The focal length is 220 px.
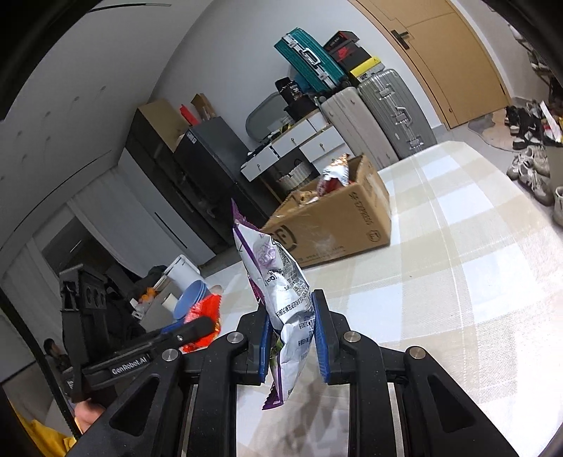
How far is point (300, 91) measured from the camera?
1.520 meters

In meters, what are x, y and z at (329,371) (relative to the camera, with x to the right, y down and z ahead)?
(0.013, 0.043, 0.063)

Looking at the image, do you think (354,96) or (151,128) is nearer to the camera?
(354,96)

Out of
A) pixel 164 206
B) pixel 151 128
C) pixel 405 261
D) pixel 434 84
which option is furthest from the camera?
pixel 164 206

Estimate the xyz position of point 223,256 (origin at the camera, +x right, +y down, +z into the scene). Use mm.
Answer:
(-1021, 188, 3141)

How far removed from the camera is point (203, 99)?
2079 millimetres

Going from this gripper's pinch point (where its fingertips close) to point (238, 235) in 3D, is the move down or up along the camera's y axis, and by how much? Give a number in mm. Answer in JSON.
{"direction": "up", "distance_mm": 40}

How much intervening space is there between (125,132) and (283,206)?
11.606 feet

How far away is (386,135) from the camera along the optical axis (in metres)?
1.455

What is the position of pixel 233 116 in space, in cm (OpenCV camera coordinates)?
(-69.1, -152.4, 219.6)

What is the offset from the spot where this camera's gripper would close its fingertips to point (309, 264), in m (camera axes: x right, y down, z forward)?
(0.033, 0.004, 0.286)

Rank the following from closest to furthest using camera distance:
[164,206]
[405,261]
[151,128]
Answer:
[405,261], [151,128], [164,206]

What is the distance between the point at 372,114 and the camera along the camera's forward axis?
4.526ft

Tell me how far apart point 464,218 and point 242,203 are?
7.683ft

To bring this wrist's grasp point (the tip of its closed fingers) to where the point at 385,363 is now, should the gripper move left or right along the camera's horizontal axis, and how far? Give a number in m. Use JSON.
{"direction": "right", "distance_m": 0.033}

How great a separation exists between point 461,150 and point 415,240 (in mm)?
286

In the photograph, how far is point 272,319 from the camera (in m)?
0.097

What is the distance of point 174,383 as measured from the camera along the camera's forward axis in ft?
0.167

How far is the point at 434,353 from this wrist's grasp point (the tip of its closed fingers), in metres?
0.149

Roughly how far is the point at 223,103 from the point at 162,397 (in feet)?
9.235

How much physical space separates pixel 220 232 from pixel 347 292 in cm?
286.5

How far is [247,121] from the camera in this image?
84.08 inches

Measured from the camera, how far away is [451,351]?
0.453 ft

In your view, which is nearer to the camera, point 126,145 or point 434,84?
point 434,84

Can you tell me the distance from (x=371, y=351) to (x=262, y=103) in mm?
2440

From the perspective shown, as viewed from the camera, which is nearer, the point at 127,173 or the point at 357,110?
the point at 357,110

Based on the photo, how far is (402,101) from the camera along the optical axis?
3.869 feet
